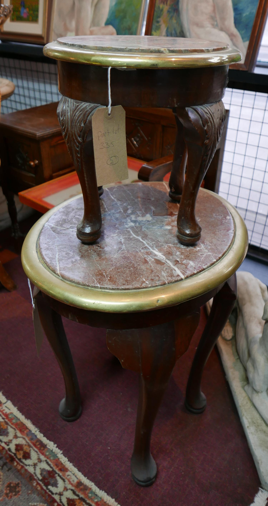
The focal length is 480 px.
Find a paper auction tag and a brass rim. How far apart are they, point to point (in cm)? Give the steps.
Paper auction tag: at (109, 144), depth ≈ 84.9 cm
Brass rim: at (132, 295), depth ≈ 78.5 cm
Difference in the image plane ≈ 26.6 cm
Depth difference = 84.9 - 78.5 = 6.4 cm
Straight-line distance = √(difference in the image plane² + depth difference²) = √(26.6² + 6.4²) = 27.4 cm
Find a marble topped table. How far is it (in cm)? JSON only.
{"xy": [144, 87], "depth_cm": 73.8}
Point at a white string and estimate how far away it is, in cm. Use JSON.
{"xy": [109, 90], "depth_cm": 74.3}
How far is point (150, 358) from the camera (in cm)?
83.9
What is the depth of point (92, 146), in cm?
82.2
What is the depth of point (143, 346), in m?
0.839
